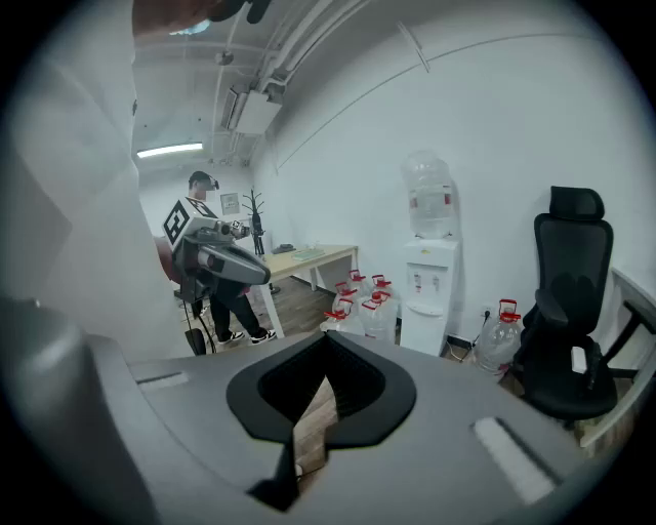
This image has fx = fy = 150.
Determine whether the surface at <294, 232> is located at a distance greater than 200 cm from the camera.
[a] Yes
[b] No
[a]
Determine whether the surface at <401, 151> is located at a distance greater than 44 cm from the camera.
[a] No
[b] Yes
[b]
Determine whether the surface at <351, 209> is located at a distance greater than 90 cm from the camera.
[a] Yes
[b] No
[a]
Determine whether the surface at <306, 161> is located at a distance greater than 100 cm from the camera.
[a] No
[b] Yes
[b]
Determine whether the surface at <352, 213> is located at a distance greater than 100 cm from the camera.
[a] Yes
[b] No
[a]
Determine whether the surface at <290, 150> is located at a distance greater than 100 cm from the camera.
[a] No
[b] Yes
[b]
